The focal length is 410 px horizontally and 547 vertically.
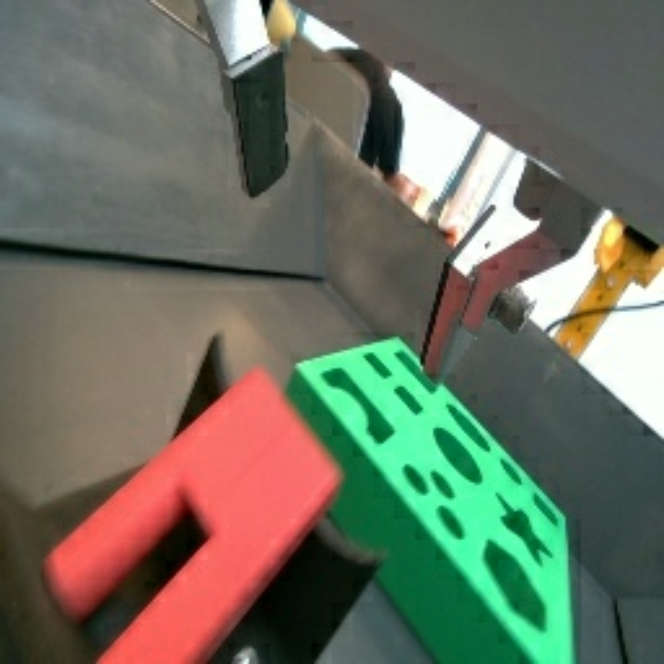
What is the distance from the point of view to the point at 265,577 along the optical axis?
159 mm

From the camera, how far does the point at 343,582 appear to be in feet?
0.590

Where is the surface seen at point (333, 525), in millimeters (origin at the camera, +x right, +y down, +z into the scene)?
(6, 104, 290)

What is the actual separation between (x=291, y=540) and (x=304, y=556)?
0.031m

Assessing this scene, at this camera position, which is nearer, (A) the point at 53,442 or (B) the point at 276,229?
(A) the point at 53,442

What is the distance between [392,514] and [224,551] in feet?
0.478

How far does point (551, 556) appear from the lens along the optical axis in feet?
1.100

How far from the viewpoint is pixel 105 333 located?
0.937ft

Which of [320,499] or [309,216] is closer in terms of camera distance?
[320,499]

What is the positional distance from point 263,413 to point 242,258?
12.74 inches

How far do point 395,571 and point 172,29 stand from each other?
0.447m

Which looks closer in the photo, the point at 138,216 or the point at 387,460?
the point at 387,460

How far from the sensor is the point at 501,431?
538mm

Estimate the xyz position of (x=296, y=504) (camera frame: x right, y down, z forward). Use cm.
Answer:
(-1.1, 5.3, 16.7)

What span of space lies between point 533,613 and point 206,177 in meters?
0.427

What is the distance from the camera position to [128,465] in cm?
22.7

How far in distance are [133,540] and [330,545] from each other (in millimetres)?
82

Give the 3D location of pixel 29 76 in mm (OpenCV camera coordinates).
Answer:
(-222, -145, 302)

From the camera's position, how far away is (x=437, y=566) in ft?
0.844

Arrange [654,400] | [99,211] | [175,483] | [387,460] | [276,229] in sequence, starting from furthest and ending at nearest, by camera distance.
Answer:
[654,400] → [276,229] → [99,211] → [387,460] → [175,483]

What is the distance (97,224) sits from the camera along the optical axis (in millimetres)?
334

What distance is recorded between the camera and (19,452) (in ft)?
0.645

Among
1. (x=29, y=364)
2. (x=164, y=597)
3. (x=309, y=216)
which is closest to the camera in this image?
(x=164, y=597)
